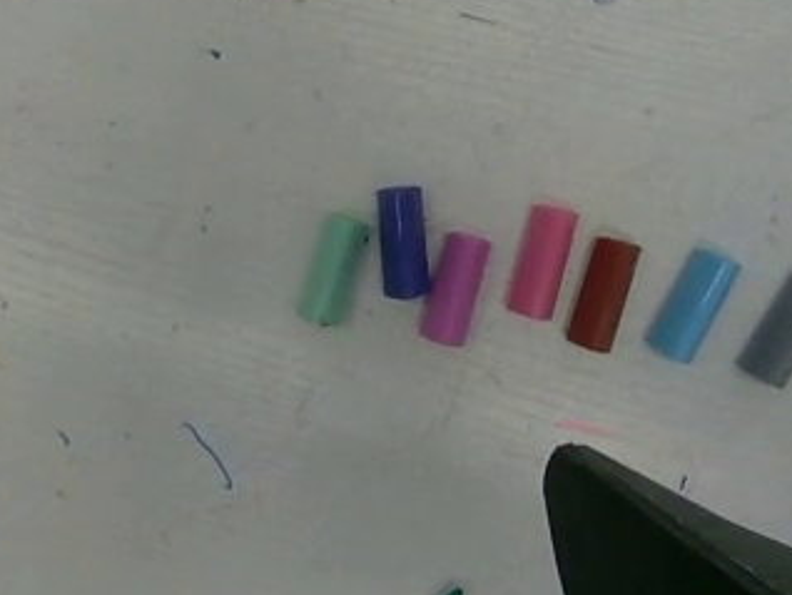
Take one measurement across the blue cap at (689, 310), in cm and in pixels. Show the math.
Real size ≈ 3.0 cm
Endpoints: (666, 354), (720, 253)
Size in pixels = √((720 − 666)² + (354 − 253)²) = 115 px
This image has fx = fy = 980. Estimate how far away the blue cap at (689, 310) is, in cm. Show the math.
Depth = focal length × real size / size in pixels = 980 × 3.0 / 115 = 25.6 cm
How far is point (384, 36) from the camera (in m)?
0.264
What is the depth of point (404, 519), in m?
0.287
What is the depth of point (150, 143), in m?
0.276
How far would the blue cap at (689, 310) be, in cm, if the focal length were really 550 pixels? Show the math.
Depth = focal length × real size / size in pixels = 550 × 3.0 / 115 = 14.3 cm
